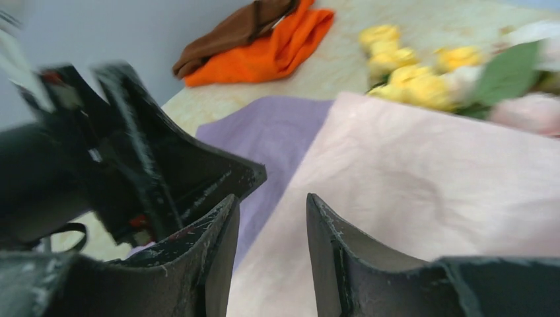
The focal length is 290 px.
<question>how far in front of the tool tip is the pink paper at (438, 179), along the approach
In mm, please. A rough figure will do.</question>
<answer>37</answer>
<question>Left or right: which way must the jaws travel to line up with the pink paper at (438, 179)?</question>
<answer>right</answer>
